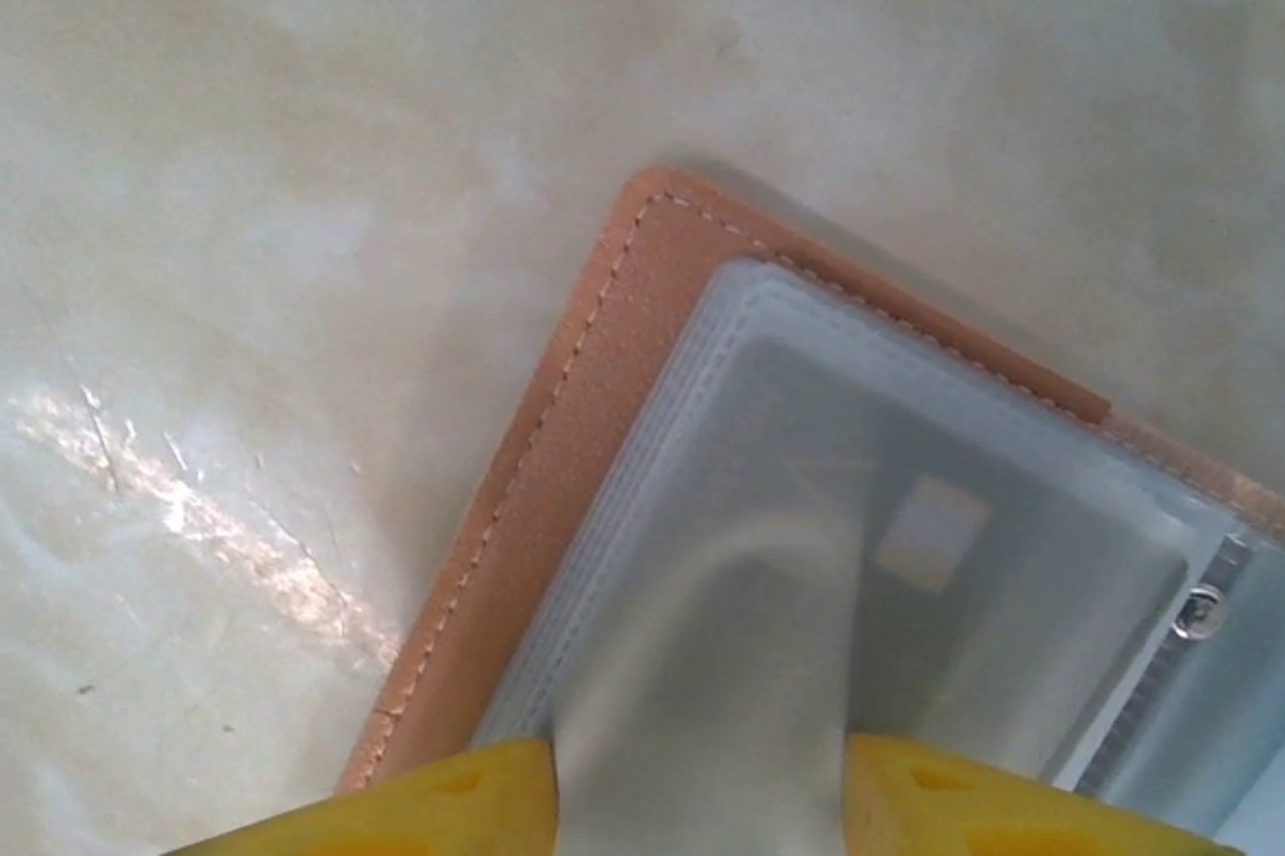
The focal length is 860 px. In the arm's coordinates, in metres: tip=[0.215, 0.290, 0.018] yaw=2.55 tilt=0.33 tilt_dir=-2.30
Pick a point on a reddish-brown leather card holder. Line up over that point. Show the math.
Reddish-brown leather card holder: pixel (541, 467)
Spot straight below the gripper: (696, 758)
Gap right in the picture ≈ -0.017 m
Gap up in the picture ≈ 0.033 m
Picture right, in the arm's axes = (cos(yaw), sin(yaw)) = (cos(2.55), sin(2.55)) = (-0.830, 0.558)
Picture up, in the arm's axes = (-sin(yaw), cos(yaw)) = (-0.558, -0.830)
Move = gap right · picture right + gap up · picture up = -0.017 · (-0.830, 0.558) + 0.033 · (-0.558, -0.830) = (-0.004, -0.037) m
New position = tip + move = (0.215, 0.290) + (-0.004, -0.037) = (0.211, 0.253) m
Distance to move = √((-0.004)² + (-0.037)²) = 0.037 m
Lined up to begin with (within 0.02 m)? 0.037 ≥ 0.02, so no
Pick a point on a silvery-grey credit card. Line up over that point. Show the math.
Silvery-grey credit card: pixel (1000, 597)
Spot straight below the gripper: (696, 758)
Gap right in the picture ≈ 0.035 m
Gap up in the picture ≈ 0.018 m
Picture right, in the arm's axes = (cos(yaw), sin(yaw)) = (cos(2.55), sin(2.55)) = (-0.830, 0.558)
Picture up, in the arm's axes = (-sin(yaw), cos(yaw)) = (-0.558, -0.830)
Move = gap right · picture right + gap up · picture up = 0.035 · (-0.830, 0.558) + 0.018 · (-0.558, -0.830) = (-0.039, 0.005) m
New position = tip + move = (0.215, 0.290) + (-0.039, 0.005) = (0.176, 0.295) m
Distance to move = √((-0.039)² + 0.005²) = 0.039 m
Lined up to begin with (within 0.02 m)? 0.039 ≥ 0.02, so no
